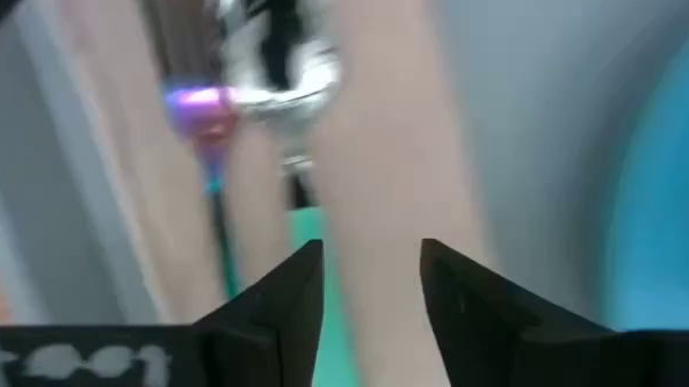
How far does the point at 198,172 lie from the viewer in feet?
0.48

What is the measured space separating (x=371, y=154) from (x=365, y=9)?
59 millimetres

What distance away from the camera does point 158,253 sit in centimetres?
14.7

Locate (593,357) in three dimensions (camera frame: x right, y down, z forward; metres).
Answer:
(0.030, 0.020, 0.045)

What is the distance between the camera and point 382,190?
165 millimetres

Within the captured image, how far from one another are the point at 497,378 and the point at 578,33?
6.57 inches

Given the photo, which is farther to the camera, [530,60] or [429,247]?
[530,60]

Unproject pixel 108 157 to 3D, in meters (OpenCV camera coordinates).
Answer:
(-0.087, -0.013, 0.136)

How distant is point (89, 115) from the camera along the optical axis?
0.13 metres

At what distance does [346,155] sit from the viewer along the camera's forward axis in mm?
161

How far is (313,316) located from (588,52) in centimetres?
17.1

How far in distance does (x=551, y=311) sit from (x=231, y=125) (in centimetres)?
12.3

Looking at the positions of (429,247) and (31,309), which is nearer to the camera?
(429,247)

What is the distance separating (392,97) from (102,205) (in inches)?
4.77

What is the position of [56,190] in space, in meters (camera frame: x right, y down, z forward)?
(-0.105, -0.001, 0.135)

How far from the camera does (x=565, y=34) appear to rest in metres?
0.17

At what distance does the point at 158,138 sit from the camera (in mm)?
140

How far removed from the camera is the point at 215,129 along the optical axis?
0.14 metres

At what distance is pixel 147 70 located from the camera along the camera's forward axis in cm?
13.7

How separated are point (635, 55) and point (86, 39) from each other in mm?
230
